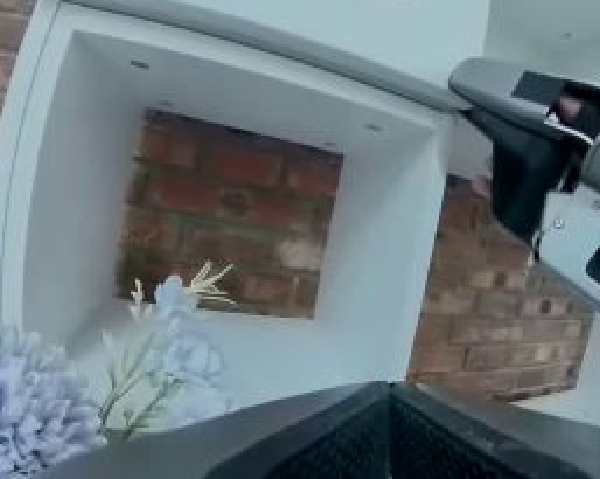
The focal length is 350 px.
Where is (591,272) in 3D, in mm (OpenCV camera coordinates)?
(143, 19, 137)

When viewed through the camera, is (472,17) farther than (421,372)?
No

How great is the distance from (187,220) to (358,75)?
35.1 cm

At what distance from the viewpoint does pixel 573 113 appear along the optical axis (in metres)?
0.15

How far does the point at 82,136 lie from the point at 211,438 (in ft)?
0.82

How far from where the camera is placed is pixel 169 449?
0.07m

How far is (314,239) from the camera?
0.54 m

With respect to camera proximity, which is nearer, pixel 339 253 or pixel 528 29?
pixel 339 253

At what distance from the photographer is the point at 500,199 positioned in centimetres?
22.2

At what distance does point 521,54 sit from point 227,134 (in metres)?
0.52

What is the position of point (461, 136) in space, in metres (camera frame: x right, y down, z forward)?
(0.144, -0.094, 0.288)

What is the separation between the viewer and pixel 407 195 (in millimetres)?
268

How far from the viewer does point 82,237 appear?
0.29 meters

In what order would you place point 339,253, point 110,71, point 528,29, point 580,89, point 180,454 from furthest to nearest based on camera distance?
point 528,29 → point 339,253 → point 110,71 → point 580,89 → point 180,454

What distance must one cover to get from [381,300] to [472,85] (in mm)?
180

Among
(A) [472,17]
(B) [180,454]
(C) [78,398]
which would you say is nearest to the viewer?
(B) [180,454]

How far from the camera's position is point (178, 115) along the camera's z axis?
469mm

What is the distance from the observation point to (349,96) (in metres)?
0.22

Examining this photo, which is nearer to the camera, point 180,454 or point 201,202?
point 180,454

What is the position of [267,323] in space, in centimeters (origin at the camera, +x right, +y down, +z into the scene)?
(-4.2, 10.4, 44.0)

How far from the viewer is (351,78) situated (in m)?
0.22

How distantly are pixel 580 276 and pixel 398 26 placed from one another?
186 mm

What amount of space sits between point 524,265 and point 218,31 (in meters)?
0.70
